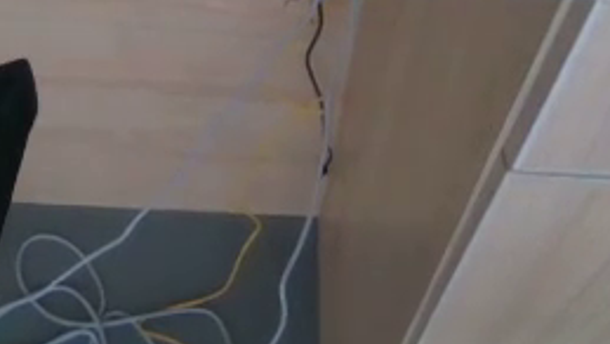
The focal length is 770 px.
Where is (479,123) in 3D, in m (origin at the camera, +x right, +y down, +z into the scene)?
(0.108, -0.030, 0.485)

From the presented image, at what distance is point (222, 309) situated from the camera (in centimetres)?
119.0

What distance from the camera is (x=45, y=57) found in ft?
3.256

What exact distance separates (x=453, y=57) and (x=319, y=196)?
69.5 centimetres

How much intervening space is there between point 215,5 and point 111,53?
6.27 inches

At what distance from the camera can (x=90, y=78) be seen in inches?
40.06

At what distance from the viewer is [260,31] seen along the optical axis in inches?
37.52

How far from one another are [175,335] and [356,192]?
0.428 m

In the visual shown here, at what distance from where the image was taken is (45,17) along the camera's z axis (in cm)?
93.4

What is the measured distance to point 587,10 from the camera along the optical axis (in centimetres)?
35.3

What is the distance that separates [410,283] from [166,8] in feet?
1.559

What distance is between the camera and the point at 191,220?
49.06 inches

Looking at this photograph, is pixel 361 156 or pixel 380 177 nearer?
pixel 380 177

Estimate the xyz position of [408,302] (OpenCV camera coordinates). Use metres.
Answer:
(0.085, 0.107, 0.654)

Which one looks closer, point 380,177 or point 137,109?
point 380,177

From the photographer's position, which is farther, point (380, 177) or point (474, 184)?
point (380, 177)

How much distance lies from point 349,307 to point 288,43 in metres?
0.330

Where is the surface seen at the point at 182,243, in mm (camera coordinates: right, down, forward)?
(-192, 113, 1231)

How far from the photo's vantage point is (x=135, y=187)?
1214 millimetres

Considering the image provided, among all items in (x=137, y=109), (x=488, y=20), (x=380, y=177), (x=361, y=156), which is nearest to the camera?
(x=488, y=20)

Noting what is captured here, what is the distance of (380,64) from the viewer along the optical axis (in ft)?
2.636

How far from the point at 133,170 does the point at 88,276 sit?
181 millimetres

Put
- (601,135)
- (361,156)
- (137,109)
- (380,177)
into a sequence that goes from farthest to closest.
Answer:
(137,109), (361,156), (380,177), (601,135)
